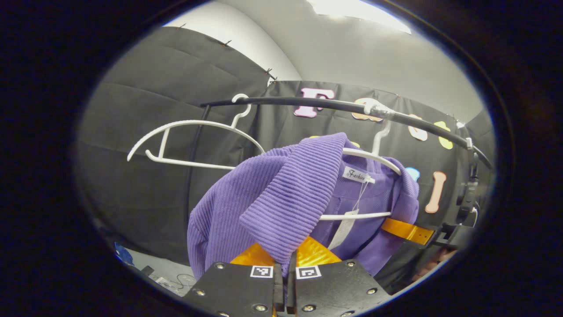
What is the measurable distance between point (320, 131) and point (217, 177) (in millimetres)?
808

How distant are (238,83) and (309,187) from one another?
1156mm

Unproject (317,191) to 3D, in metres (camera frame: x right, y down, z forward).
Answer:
(0.028, 0.027, 0.103)

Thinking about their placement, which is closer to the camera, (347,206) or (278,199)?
(278,199)

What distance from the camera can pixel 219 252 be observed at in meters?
0.101

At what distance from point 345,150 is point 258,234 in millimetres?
136

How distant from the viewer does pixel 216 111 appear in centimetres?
83.7

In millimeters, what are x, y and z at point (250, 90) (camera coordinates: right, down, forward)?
(-267, -681, 1032)

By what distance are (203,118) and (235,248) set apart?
1.366ft

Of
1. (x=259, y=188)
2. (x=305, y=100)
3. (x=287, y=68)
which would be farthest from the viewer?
(x=287, y=68)

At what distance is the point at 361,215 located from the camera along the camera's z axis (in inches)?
6.47

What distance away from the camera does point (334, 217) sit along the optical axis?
0.491 feet

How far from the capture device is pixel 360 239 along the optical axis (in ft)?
0.563

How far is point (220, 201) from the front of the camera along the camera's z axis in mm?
114

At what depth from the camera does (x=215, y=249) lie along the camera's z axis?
102mm

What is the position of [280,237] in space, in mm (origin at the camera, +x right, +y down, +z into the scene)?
(-1, 61, 85)

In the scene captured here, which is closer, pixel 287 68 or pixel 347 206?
pixel 347 206

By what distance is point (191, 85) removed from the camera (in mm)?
637

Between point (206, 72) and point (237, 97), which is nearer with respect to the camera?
point (237, 97)

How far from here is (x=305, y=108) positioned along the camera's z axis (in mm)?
993

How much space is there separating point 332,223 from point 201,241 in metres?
0.163

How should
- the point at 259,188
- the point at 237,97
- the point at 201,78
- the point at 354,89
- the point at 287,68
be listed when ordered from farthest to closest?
1. the point at 287,68
2. the point at 354,89
3. the point at 201,78
4. the point at 237,97
5. the point at 259,188

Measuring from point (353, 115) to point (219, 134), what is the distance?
0.949m
